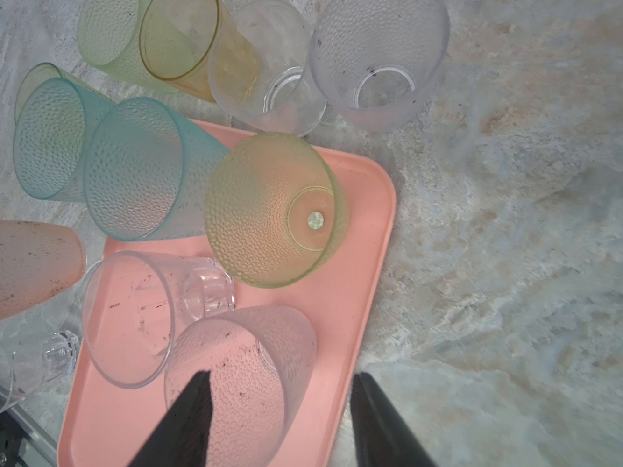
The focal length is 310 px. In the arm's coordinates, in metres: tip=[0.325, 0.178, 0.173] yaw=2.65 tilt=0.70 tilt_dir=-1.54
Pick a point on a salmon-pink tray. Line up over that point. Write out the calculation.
Salmon-pink tray: pixel (110, 422)
Going straight down, the gripper lands at: (358, 306)
Error right in the picture ≈ -0.257 m
Error up in the picture ≈ -0.125 m
Picture right, in the arm's axes = (cos(yaw), sin(yaw)) = (cos(2.65), sin(2.65)) = (-0.882, 0.472)
Picture up, in the arm's axes = (-sin(yaw), cos(yaw)) = (-0.472, -0.882)
Move = error right × picture right + error up × picture up = -0.257 × (-0.882, 0.472) + (-0.125) × (-0.472, -0.882) = (0.286, -0.011) m
Target = tip + move = (0.325, 0.178) + (0.286, -0.011) = (0.611, 0.167) m
Distance to move = √(0.286² + (-0.011)²) = 0.286 m
Lined up already (within 0.02 m)? 0.286 ≥ 0.02, so no
